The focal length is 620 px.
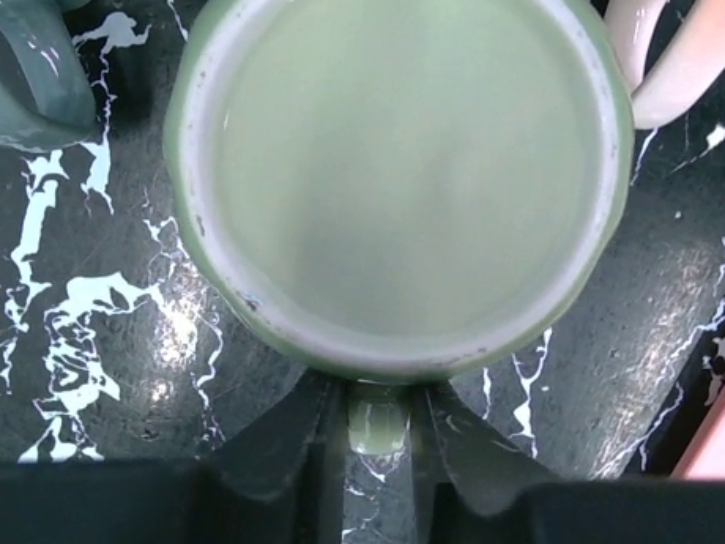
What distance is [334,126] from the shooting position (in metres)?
0.096

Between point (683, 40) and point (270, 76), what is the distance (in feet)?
0.291

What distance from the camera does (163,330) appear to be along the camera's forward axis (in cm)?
19.8

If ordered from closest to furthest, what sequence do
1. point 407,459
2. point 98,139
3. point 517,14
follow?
1. point 517,14
2. point 98,139
3. point 407,459

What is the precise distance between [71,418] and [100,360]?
24 millimetres

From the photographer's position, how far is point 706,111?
182 mm

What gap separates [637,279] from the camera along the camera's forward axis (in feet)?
0.638

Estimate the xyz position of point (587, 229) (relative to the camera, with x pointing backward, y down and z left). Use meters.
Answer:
(-0.100, -0.007, -0.037)

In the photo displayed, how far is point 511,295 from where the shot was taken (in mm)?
102

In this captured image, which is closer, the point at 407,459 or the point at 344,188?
the point at 344,188

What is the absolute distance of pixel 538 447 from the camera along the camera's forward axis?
20.9cm

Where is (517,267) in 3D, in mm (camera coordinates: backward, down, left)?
(-101, -1, -26)

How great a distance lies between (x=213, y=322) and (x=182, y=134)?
4.27 inches

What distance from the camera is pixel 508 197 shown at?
98 millimetres

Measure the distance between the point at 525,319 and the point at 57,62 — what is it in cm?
13.4

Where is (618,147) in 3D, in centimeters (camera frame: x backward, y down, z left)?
(-9.8, -2.0, -4.2)

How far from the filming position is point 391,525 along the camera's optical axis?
0.709ft

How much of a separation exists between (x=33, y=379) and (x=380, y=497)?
0.122m

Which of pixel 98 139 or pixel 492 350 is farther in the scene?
pixel 98 139

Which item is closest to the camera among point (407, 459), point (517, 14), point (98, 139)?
point (517, 14)

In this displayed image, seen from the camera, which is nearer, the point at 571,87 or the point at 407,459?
the point at 571,87

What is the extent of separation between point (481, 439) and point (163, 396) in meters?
0.142

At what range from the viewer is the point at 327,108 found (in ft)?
0.313
